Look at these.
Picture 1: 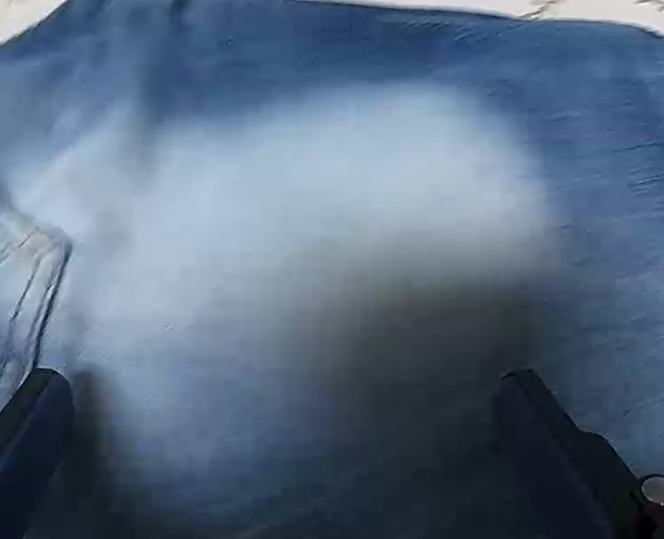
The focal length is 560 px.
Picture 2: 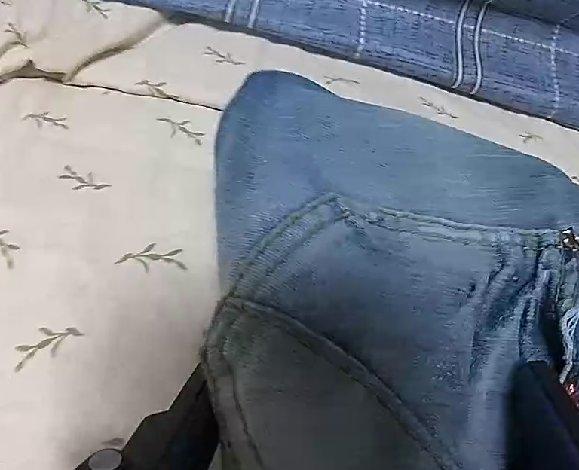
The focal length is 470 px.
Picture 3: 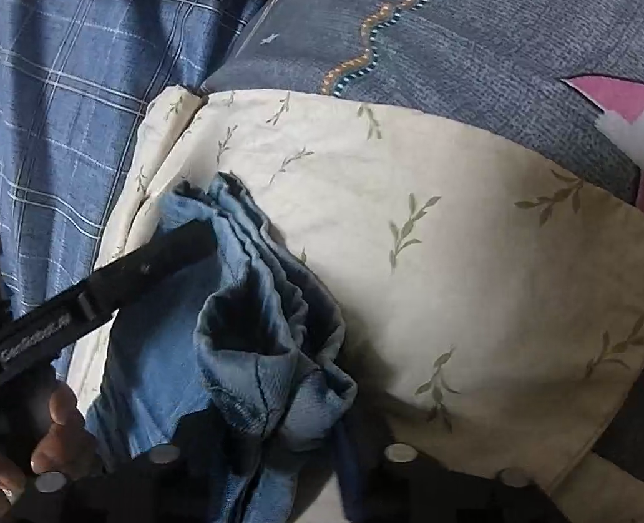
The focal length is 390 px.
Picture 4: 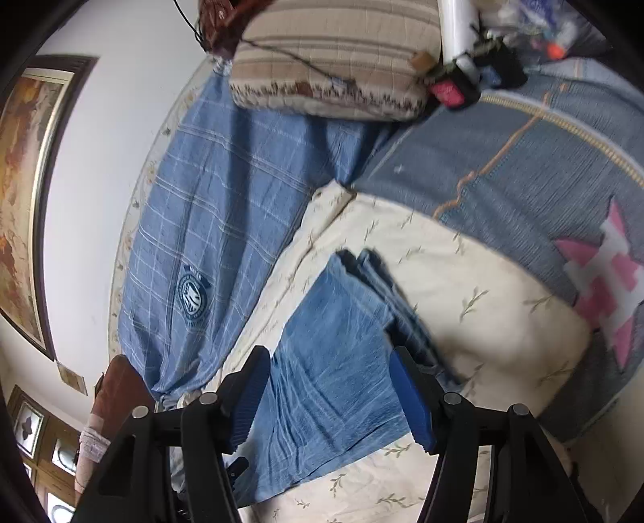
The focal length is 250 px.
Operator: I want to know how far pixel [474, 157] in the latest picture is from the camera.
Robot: 178 mm.
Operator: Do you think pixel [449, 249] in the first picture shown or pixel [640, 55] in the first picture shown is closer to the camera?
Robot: Pixel [449, 249] in the first picture shown.
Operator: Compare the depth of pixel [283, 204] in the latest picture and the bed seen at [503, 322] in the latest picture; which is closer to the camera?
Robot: The bed seen at [503, 322] in the latest picture.
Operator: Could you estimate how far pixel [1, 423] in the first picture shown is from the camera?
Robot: 85 mm.
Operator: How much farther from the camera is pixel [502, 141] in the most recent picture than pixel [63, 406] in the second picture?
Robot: 24 mm.
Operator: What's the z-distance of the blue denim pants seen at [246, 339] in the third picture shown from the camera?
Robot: 121 mm.
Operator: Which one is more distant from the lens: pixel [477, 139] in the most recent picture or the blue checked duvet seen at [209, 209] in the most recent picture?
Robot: The blue checked duvet seen at [209, 209] in the most recent picture.
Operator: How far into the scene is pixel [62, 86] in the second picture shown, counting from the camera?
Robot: 222 mm.
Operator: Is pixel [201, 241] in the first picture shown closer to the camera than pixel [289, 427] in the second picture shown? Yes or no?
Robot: No.
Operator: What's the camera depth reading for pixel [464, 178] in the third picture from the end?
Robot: 147 mm.
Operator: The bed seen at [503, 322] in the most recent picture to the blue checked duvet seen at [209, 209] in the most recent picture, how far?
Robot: 578 mm.
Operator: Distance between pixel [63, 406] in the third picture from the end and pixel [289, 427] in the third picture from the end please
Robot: 85 mm.
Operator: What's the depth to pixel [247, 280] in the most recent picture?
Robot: 533 mm.
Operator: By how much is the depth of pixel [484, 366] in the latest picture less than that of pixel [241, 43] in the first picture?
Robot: 56 mm.
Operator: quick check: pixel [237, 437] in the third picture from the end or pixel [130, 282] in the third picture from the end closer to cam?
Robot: Pixel [237, 437] in the third picture from the end.
